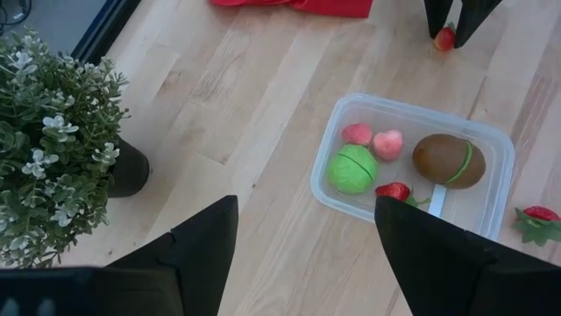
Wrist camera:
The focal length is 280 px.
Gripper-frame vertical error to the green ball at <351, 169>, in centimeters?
down: 5.2 centimeters
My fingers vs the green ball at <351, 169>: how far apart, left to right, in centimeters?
right: 5.9 centimeters
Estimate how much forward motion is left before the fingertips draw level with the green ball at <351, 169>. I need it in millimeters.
roughly 173 millimeters
